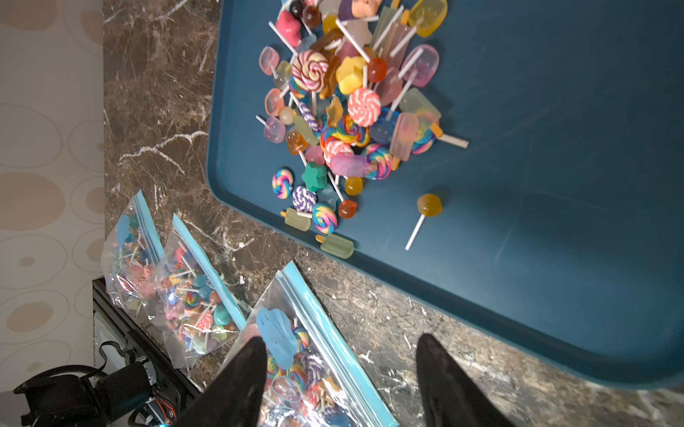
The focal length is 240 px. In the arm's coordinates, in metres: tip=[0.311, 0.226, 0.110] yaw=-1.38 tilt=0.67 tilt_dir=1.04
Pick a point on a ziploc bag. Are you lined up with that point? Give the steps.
Ziploc bag: at (319, 390)
Where the gripper would land if it went straight down: (404, 284)
Gap right in the picture ≈ -0.080 m
Gap up in the picture ≈ -0.111 m
Picture right, in the arm's axes = (cos(yaw), sin(yaw)) = (cos(-1.38), sin(-1.38)) = (0.190, -0.982)
Picture up, in the arm's axes = (-sin(yaw), cos(yaw)) = (0.982, 0.190)
Move = gap right × picture right + gap up × picture up = -0.080 × (0.190, -0.982) + (-0.111) × (0.982, 0.190) = (-0.124, 0.057) m
Goal = tip + move = (0.311, 0.226) + (-0.124, 0.057) = (0.187, 0.283) m
Distance to move = √((-0.124)² + 0.057²) = 0.136 m
Lined up (within 0.02 m)? 0.136 ≥ 0.02, so no
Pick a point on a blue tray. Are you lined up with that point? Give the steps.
Blue tray: at (547, 255)
Where the gripper would land if it went straight down: (404, 284)
Gap right in the picture ≈ 0.078 m
Gap up in the picture ≈ 0.027 m
Picture right, in the arm's axes = (cos(yaw), sin(yaw)) = (cos(-1.38), sin(-1.38)) = (0.190, -0.982)
Picture up, in the arm's axes = (-sin(yaw), cos(yaw)) = (0.982, 0.190)
Move = gap right × picture right + gap up × picture up = 0.078 × (0.190, -0.982) + 0.027 × (0.982, 0.190) = (0.041, -0.071) m
Goal = tip + move = (0.311, 0.226) + (0.041, -0.071) = (0.352, 0.155) m
Distance to move = √(0.041² + (-0.071)²) = 0.082 m
Lined up (within 0.02 m)? 0.082 ≥ 0.02, so no
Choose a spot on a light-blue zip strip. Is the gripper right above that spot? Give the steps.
Light-blue zip strip: at (196, 249)
Where the gripper would land if it went straight down: (404, 284)
Gap right in the picture ≈ -0.252 m
Gap up in the picture ≈ -0.001 m
Picture right, in the arm's axes = (cos(yaw), sin(yaw)) = (cos(-1.38), sin(-1.38)) = (0.190, -0.982)
Picture up, in the arm's axes = (-sin(yaw), cos(yaw)) = (0.982, 0.190)
Move = gap right × picture right + gap up × picture up = -0.252 × (0.190, -0.982) + (-0.001) × (0.982, 0.190) = (-0.049, 0.247) m
Goal = tip + move = (0.311, 0.226) + (-0.049, 0.247) = (0.262, 0.473) m
Distance to move = √((-0.049)² + 0.247²) = 0.252 m
Lined up (within 0.02 m)? 0.252 ≥ 0.02, so no
